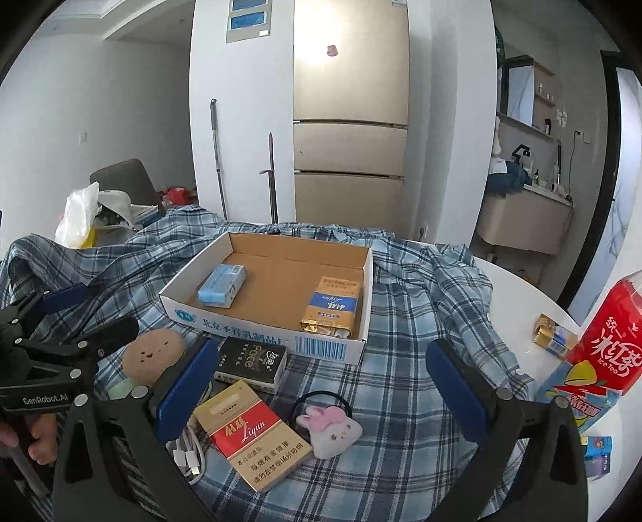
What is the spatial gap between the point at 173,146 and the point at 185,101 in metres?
0.709

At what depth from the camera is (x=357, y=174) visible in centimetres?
108.8

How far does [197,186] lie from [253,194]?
19.80 inches

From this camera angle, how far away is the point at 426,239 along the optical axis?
1432mm

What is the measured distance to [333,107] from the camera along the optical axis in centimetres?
92.3

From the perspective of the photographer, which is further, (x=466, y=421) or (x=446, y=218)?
(x=446, y=218)

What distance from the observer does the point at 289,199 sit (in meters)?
1.705

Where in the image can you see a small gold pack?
(554, 335)

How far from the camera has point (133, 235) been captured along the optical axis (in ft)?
1.400

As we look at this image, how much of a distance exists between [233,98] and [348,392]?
181.3 cm

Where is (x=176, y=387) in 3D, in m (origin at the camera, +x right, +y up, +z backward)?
(-0.049, -0.041, -0.067)

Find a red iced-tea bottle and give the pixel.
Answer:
(594, 353)

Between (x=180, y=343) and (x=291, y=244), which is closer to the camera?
(x=180, y=343)

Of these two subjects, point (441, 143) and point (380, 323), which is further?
point (441, 143)

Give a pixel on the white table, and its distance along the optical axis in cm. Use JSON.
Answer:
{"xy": [518, 289], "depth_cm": 34.5}

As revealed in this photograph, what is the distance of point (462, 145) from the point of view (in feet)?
3.194

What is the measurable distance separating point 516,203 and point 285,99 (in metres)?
1.541

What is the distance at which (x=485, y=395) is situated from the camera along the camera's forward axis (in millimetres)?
60

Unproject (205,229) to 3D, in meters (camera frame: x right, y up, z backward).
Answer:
(-0.247, 0.083, -0.488)

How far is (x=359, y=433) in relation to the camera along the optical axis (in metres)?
0.161
